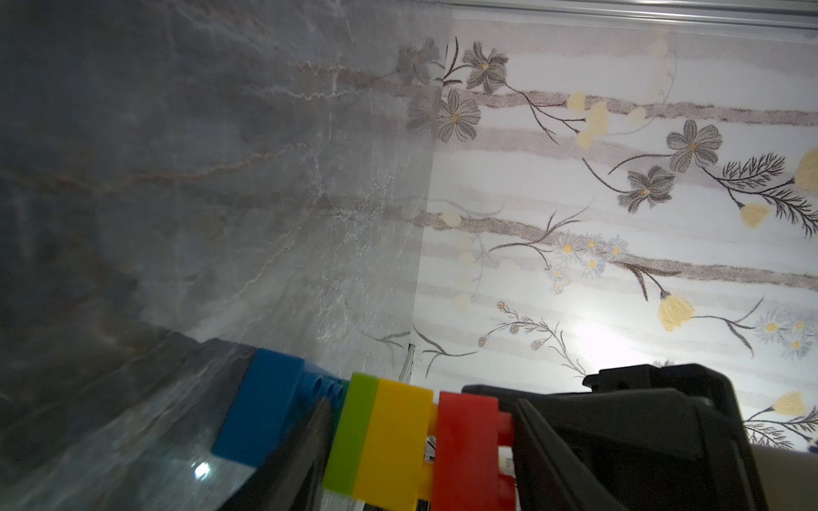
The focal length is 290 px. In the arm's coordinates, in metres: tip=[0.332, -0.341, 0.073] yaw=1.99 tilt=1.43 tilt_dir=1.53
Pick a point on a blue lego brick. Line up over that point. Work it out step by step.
Blue lego brick: pixel (285, 382)
Going straight down, the gripper lands at: (416, 414)
Error right in the picture ≈ 0.002 m
Error up in the picture ≈ 0.001 m
Picture right, in the arm's axes = (cos(yaw), sin(yaw)) = (cos(1.99), sin(1.99)) = (-0.407, 0.913)
Picture up, in the arm's axes = (-sin(yaw), cos(yaw)) = (-0.913, -0.407)
Move = error right × picture right + error up × picture up = 0.002 × (-0.407, 0.913) + 0.001 × (-0.913, -0.407) = (-0.002, 0.001) m
Goal = tip + move = (0.332, -0.341) + (-0.002, 0.001) = (0.330, -0.340) m
Length of the move = √((-0.002)² + 0.001²) = 0.002 m
Lined up already (within 0.02 m)? 0.002 < 0.02, so yes
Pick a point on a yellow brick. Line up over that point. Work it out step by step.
Yellow brick: pixel (387, 481)
Going straight down, the gripper lands at: (416, 414)
Error right in the picture ≈ -0.018 m
Error up in the picture ≈ 0.001 m
Picture right, in the arm's axes = (cos(yaw), sin(yaw)) = (cos(1.99), sin(1.99)) = (-0.407, 0.913)
Picture up, in the arm's axes = (-sin(yaw), cos(yaw)) = (-0.913, -0.407)
Move = error right × picture right + error up × picture up = -0.018 × (-0.407, 0.913) + 0.001 × (-0.913, -0.407) = (0.006, -0.017) m
Goal = tip + move = (0.332, -0.341) + (0.006, -0.017) = (0.338, -0.358) m
Length of the move = √(0.006² + (-0.017)²) = 0.018 m
Lined up already (within 0.02 m)? 0.018 < 0.02, so yes
